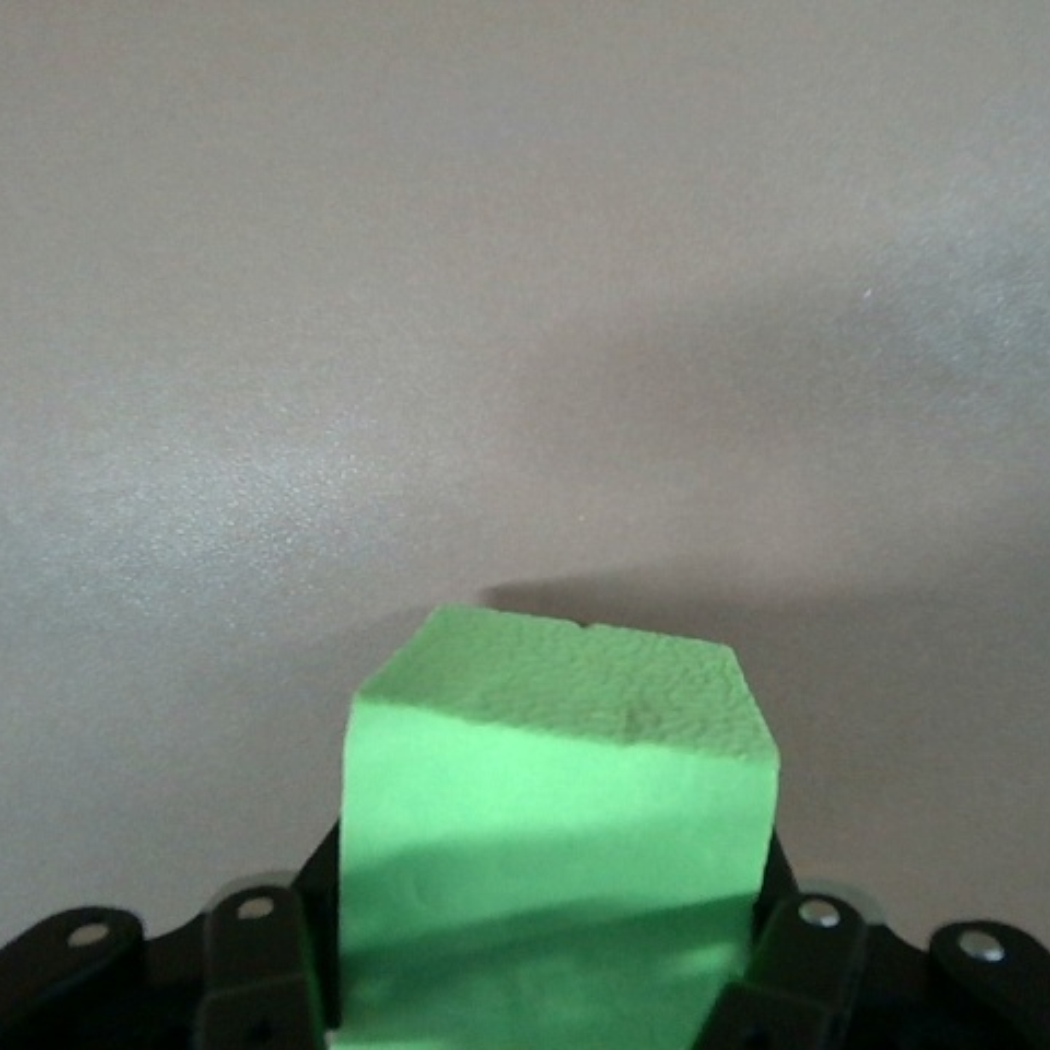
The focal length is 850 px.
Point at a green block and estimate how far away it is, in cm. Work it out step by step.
Pixel: (558, 786)
Edge pixels: (341, 822), (767, 847)
Size in the image = sqrt((767 - 341)^2 + (847 - 822)^2) = 427 px
Actual size: about 6.0 cm
Depth = focal length * actual size / size in the image = 850 * 6.0 / 427 = 11.9 cm
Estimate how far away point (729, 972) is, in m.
0.123
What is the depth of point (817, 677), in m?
0.187
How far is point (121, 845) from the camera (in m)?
0.195
